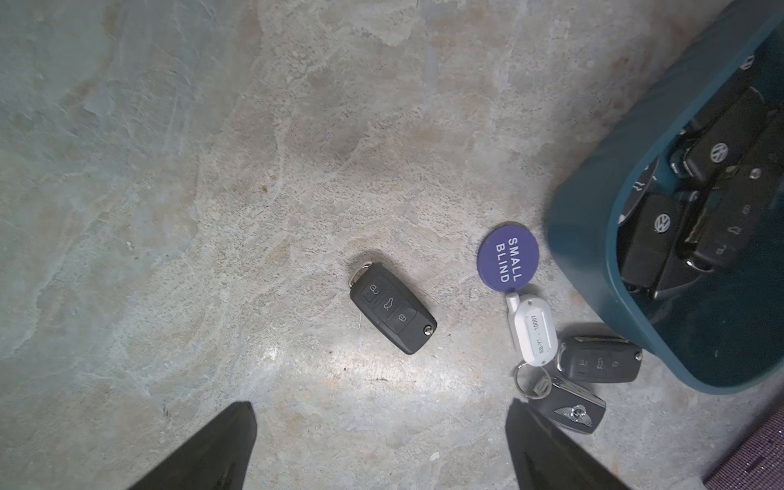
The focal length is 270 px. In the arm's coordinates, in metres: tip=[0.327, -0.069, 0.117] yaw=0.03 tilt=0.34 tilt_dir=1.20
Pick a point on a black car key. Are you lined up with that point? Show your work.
Black car key: pixel (382, 297)
Going straight down, the gripper lands at: (364, 314)
Offset right in the image ≈ 0.012 m
Offset up in the image ≈ 0.011 m
Image right, in the arm's axes = (cos(yaw), sin(yaw)) = (cos(0.03), sin(0.03)) = (1.000, 0.030)
Image up, in the arm's axes = (-sin(yaw), cos(yaw)) = (-0.030, 1.000)
Move = offset right × image right + offset up × image up = 0.012 × (1.000, 0.030) + 0.011 × (-0.030, 1.000) = (0.012, 0.011) m
Target = tip + move = (0.327, -0.069) + (0.012, 0.011) = (0.339, -0.058) m
Length of the move = √(0.012² + 0.011²) = 0.016 m
Lined up (within 0.02 m)? 0.016 < 0.02, so yes
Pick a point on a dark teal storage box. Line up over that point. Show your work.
Dark teal storage box: pixel (695, 344)
Going straight down, the gripper lands at: (364, 314)
Offset right in the image ≈ 0.234 m
Offset up in the image ≈ -0.024 m
Image right, in the arm's axes = (cos(yaw), sin(yaw)) = (cos(0.03), sin(0.03)) = (1.000, 0.030)
Image up, in the arm's axes = (-sin(yaw), cos(yaw)) = (-0.030, 1.000)
Move = offset right × image right + offset up × image up = 0.234 × (1.000, 0.030) + (-0.024) × (-0.030, 1.000) = (0.235, -0.017) m
Target = tip + move = (0.327, -0.069) + (0.235, -0.017) = (0.562, -0.086) m
Length of the move = √(0.235² + (-0.017)²) = 0.236 m
Already lined up (within 0.02 m)? 0.236 ≥ 0.02, so no
